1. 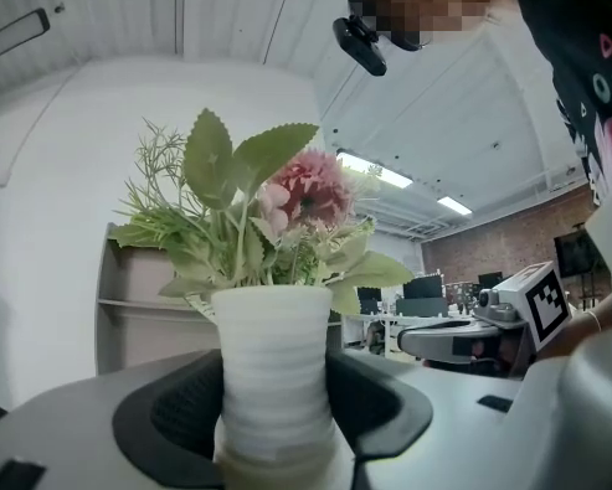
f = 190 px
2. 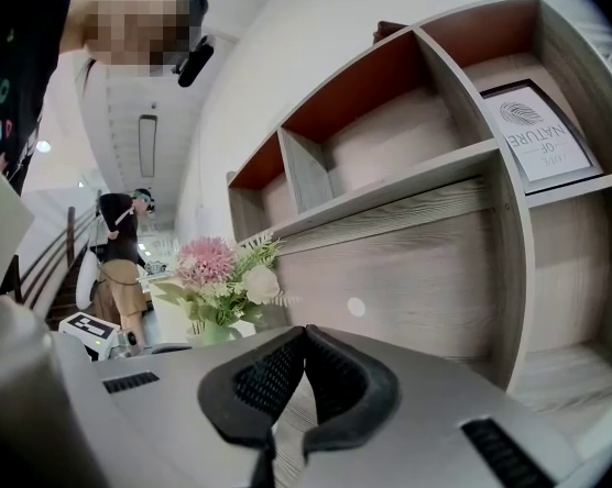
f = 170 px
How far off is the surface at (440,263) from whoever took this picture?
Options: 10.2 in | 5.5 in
10.2 in
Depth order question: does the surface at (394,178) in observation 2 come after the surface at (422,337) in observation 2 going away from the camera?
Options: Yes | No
No
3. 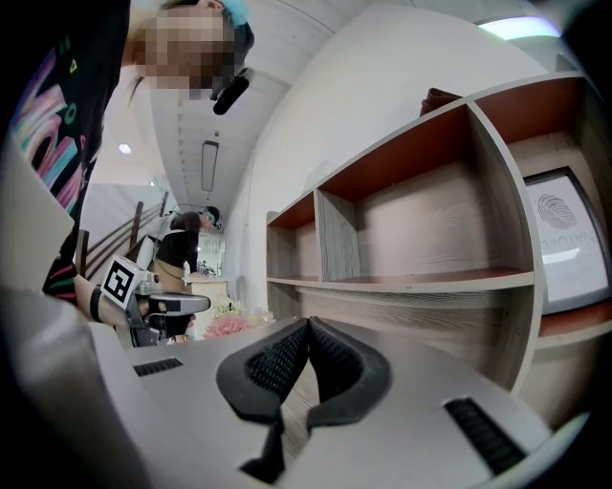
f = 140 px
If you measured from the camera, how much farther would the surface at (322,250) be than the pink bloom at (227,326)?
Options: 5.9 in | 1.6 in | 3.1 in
5.9 in
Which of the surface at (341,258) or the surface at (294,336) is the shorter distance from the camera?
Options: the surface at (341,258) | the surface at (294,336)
the surface at (294,336)
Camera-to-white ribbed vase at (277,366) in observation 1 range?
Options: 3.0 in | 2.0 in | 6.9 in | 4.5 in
3.0 in
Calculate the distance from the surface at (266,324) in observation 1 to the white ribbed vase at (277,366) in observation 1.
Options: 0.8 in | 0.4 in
0.8 in
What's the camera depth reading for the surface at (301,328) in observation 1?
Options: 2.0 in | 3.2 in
3.2 in
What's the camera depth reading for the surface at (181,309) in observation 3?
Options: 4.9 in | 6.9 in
6.9 in
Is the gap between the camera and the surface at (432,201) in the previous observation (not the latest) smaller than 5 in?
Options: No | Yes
No
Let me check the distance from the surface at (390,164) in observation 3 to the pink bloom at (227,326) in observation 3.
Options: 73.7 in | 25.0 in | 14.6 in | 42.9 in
14.6 in
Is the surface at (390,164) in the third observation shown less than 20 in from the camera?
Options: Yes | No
Yes
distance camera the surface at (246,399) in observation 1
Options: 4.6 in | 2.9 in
2.9 in
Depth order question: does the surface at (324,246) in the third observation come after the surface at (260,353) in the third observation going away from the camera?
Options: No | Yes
Yes
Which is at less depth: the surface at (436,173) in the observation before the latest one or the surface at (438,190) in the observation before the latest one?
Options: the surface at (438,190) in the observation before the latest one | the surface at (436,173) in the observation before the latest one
the surface at (436,173) in the observation before the latest one
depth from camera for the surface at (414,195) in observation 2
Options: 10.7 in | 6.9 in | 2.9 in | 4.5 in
10.7 in
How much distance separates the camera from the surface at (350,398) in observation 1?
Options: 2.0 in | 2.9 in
2.9 in
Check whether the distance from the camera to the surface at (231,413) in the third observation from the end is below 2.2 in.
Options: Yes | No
No
